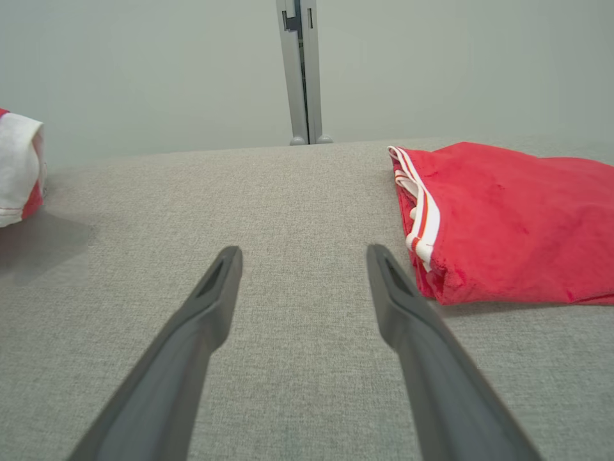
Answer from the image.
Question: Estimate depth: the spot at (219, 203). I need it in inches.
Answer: 12.5 in or so.

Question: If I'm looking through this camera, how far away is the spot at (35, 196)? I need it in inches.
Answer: Somewhere near 9.7 in.

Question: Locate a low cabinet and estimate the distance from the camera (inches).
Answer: I can't spot any low cabinet.

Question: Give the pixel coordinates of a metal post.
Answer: (294, 71)

